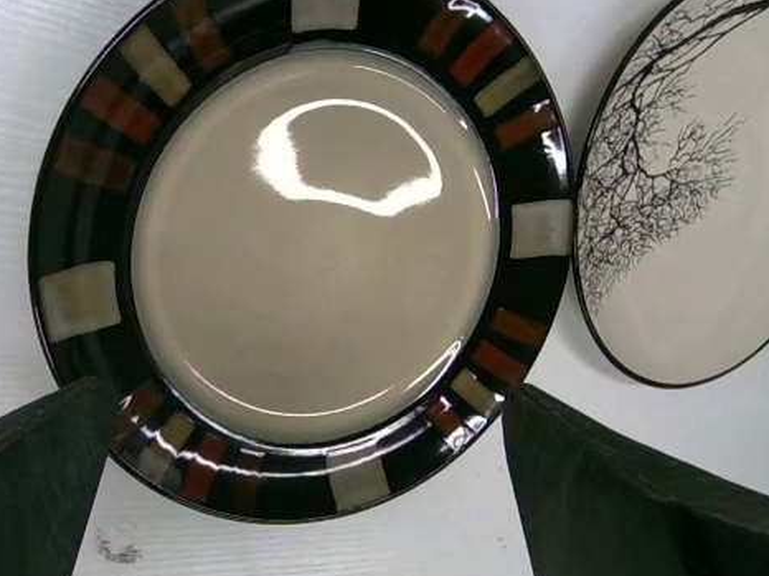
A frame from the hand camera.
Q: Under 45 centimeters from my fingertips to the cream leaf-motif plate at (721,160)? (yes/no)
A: yes
